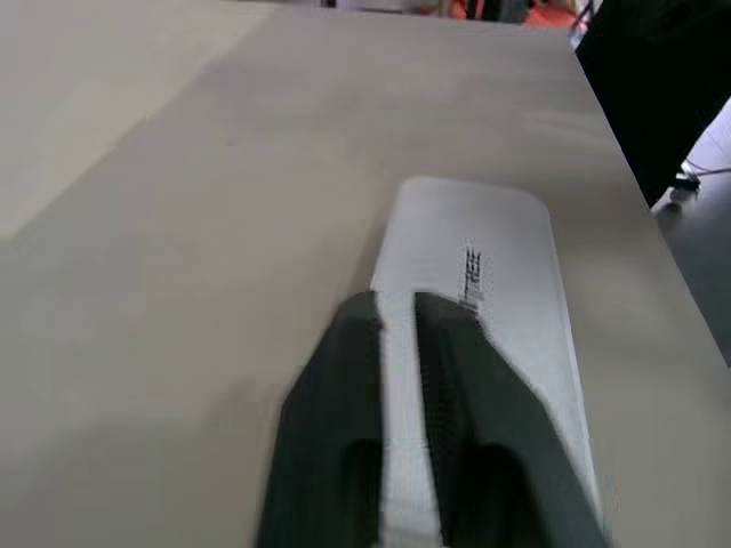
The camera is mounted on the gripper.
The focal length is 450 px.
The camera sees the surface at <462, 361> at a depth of 6.9cm.
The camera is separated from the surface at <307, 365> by 7.4cm.
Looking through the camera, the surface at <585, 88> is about 44.5cm away.
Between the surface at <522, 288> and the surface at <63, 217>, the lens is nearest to the surface at <522, 288>.
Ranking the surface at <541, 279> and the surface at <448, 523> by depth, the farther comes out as the surface at <541, 279>.
